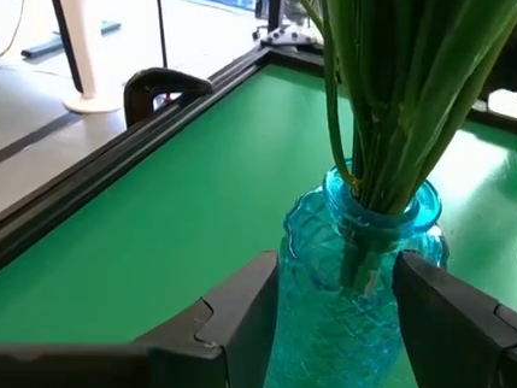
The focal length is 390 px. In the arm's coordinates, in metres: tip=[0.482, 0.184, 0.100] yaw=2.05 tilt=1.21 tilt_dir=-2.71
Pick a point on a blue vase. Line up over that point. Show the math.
Blue vase: pixel (354, 280)
Where the gripper would land: (340, 267)
Offset right in the image ≈ 0.004 m
Offset up in the image ≈ -0.005 m
Image right, in the arm's axes = (cos(yaw), sin(yaw)) = (cos(2.05), sin(2.05)) = (-0.461, 0.887)
Image up, in the arm's axes = (-sin(yaw), cos(yaw)) = (-0.887, -0.461)
Move = offset right · image right + offset up · image up = 0.004 · (-0.461, 0.887) + (-0.005) · (-0.887, -0.461) = (0.003, 0.006) m
Goal = tip + move = (0.482, 0.184) + (0.003, 0.006) = (0.485, 0.190) m
Distance to move = √(0.003² + 0.006²) = 0.007 m
Lined up before the move (within 0.02 m)? 0.007 < 0.02, so yes
